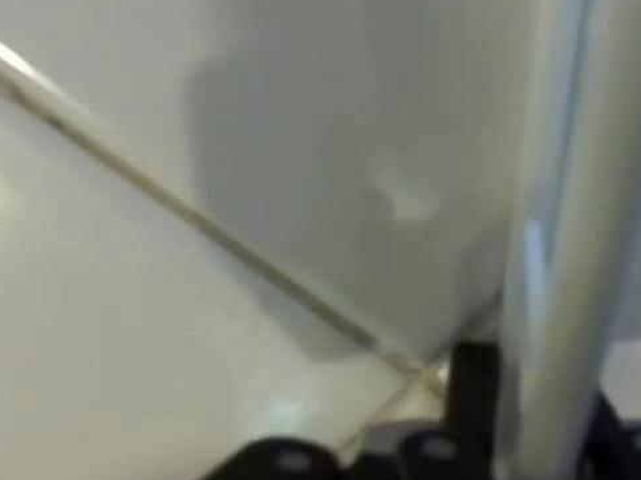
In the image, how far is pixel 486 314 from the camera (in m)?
0.168

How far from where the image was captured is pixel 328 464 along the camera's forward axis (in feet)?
0.388

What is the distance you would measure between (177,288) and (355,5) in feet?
0.174

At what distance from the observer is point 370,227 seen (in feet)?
0.518

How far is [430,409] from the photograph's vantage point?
0.176 metres

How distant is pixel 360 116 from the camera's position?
5.88 inches

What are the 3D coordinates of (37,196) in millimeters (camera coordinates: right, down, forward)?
(-43, -6, 149)

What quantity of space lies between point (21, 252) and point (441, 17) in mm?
73

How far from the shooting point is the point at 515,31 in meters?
0.146

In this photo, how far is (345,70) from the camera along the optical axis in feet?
0.479

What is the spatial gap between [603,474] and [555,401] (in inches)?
0.59

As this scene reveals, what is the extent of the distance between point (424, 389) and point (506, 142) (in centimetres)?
4.8

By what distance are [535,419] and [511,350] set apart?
16 millimetres

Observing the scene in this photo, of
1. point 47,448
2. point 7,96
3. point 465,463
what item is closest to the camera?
point 465,463

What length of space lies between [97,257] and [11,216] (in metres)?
0.014

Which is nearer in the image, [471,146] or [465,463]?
[465,463]

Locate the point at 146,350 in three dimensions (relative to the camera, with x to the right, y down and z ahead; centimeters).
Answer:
(-2.9, 1.9, 16.3)

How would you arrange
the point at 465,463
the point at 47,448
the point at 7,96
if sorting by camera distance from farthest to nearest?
the point at 47,448, the point at 7,96, the point at 465,463

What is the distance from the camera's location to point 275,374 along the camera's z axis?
0.168 m

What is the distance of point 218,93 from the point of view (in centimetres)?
14.5

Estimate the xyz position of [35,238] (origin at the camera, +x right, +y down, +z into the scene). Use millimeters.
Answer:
(-44, 0, 152)

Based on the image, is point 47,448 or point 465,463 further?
point 47,448

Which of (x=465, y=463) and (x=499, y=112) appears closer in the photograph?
(x=465, y=463)
